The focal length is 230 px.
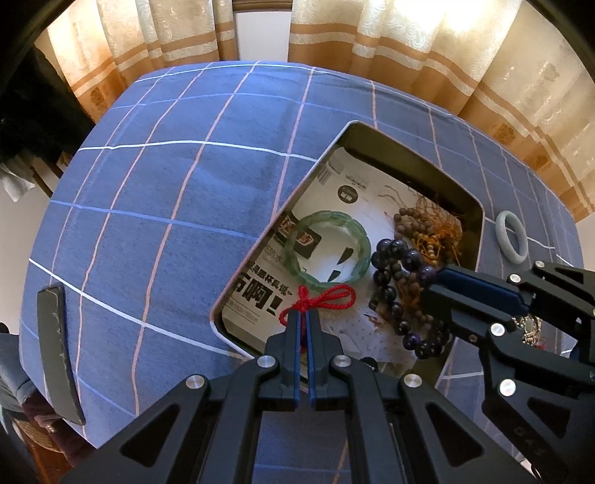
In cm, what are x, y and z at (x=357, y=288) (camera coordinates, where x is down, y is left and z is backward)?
(2.5, -4.5, -17.3)

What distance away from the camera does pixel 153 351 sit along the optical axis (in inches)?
5.63

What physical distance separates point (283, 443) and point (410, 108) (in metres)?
0.408

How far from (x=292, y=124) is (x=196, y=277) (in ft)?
0.597

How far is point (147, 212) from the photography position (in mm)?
177

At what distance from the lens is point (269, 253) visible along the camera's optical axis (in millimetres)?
166

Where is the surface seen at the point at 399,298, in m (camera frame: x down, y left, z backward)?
(0.033, -0.078, -0.165)

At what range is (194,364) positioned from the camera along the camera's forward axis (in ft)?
0.476

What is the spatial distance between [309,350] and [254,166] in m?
0.171

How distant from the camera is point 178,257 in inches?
6.60

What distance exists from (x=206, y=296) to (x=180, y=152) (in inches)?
6.06

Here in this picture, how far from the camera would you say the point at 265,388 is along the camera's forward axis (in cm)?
6.9

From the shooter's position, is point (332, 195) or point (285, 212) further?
point (332, 195)

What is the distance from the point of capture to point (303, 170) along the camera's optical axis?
7.91 inches

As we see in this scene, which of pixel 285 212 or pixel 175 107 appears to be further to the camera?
pixel 175 107

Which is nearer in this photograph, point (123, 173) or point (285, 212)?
point (285, 212)

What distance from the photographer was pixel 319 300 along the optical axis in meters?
0.129

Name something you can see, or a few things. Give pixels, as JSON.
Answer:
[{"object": "red cord", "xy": [320, 300]}]
